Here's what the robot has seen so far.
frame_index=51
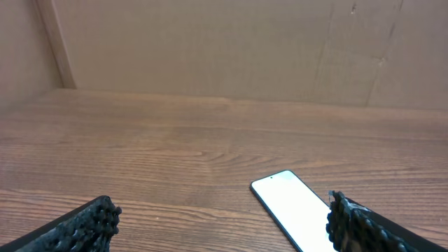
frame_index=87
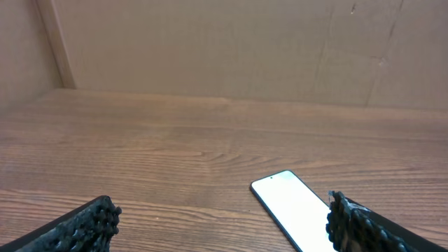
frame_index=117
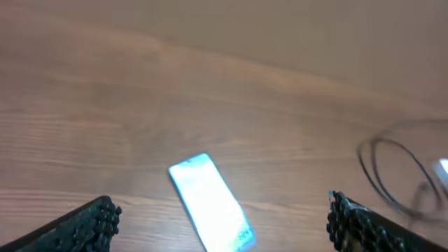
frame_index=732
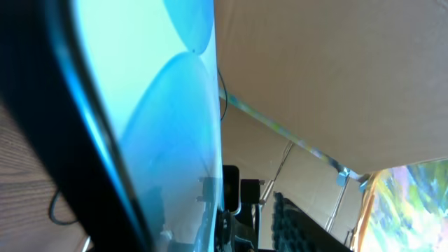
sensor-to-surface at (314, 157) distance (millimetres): 1083
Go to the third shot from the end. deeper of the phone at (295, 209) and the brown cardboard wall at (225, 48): brown cardboard wall
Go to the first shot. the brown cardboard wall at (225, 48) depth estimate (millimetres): 568
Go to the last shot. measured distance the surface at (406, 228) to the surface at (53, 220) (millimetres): 1355
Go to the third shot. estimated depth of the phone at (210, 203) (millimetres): 363
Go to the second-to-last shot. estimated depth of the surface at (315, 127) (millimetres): 540
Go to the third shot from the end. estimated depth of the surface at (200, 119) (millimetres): 514
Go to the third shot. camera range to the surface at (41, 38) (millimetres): 465
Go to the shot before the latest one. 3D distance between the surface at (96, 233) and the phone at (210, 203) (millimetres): 292
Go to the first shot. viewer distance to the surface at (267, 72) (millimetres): 587
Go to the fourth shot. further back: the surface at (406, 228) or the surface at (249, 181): surface at (406, 228)
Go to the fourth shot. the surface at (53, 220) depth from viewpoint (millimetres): 354
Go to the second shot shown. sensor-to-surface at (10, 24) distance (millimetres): 523
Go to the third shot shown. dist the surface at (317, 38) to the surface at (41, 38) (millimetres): 611
